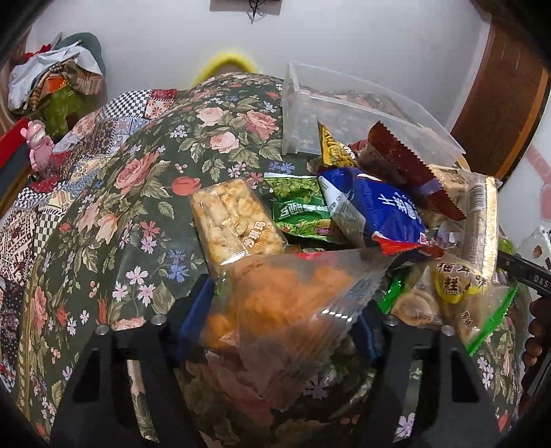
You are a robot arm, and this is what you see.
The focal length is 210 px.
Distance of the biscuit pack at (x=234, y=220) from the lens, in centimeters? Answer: 13.3 cm
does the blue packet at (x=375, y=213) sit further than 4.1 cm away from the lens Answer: yes
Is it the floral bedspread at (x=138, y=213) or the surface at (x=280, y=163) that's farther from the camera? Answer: the surface at (x=280, y=163)
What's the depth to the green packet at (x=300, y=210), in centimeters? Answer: 15.0 cm
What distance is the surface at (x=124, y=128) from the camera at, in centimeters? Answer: 53.6 cm
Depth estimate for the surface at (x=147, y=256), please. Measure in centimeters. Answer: 13.0 cm
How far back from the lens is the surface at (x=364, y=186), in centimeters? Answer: 11.4 cm
